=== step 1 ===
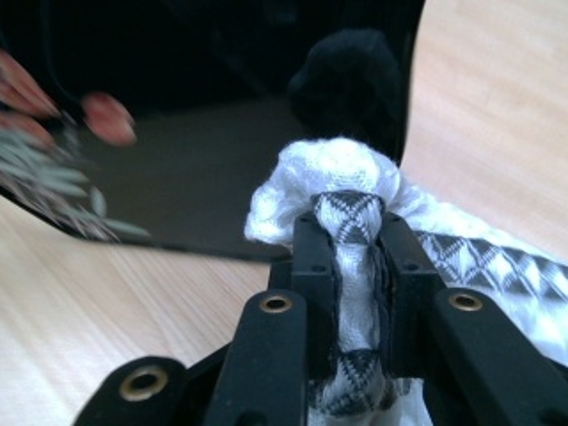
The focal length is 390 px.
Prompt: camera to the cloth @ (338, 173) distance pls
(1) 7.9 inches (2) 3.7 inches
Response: 2

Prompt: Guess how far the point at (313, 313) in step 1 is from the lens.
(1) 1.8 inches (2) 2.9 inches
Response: 2

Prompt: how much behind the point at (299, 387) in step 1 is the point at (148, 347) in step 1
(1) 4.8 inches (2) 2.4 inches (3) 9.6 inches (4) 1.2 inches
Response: 1

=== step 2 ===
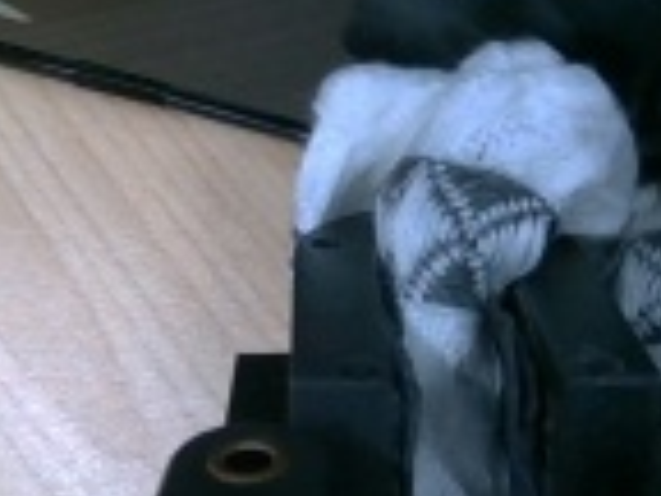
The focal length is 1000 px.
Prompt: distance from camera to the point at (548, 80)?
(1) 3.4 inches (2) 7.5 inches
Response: 1

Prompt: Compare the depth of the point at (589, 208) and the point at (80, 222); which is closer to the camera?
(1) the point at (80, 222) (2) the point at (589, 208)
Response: 2

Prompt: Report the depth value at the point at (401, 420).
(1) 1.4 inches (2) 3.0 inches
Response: 2

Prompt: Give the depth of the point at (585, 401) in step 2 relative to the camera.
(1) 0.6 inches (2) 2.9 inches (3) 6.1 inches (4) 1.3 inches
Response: 2

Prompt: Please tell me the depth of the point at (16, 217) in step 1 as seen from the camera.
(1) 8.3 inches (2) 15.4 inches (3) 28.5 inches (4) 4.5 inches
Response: 1

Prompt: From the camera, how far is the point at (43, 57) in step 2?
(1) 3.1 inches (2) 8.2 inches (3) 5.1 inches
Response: 3

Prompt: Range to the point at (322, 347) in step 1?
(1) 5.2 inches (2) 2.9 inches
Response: 2

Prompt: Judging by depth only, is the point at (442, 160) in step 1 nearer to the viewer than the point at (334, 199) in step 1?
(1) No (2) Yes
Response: 1

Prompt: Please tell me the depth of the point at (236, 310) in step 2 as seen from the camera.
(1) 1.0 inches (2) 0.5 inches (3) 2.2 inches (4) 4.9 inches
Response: 4

